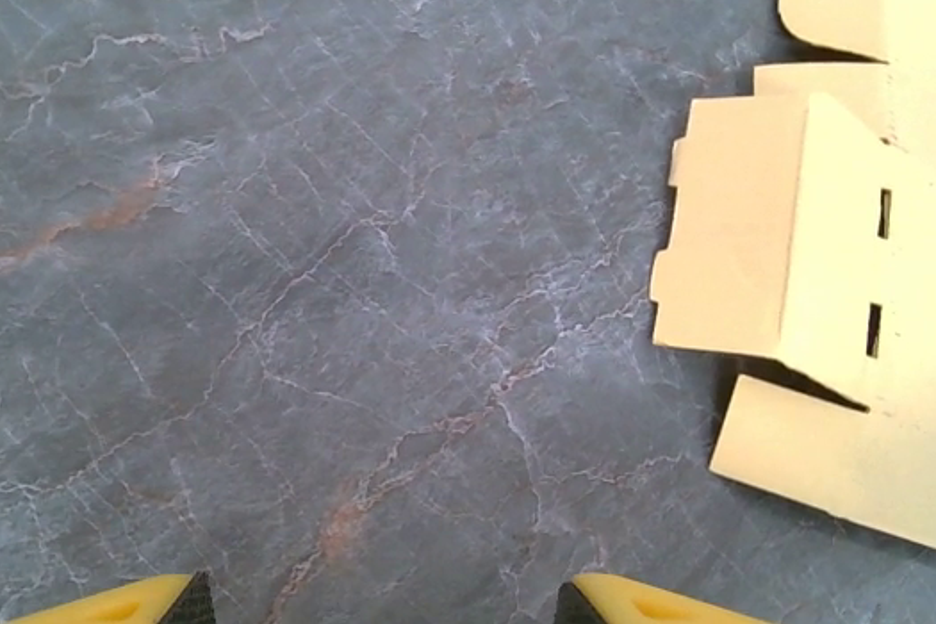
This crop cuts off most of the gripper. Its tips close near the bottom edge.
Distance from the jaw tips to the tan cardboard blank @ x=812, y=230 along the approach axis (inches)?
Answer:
6.2
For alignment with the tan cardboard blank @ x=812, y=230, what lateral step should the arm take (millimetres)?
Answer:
right: 142
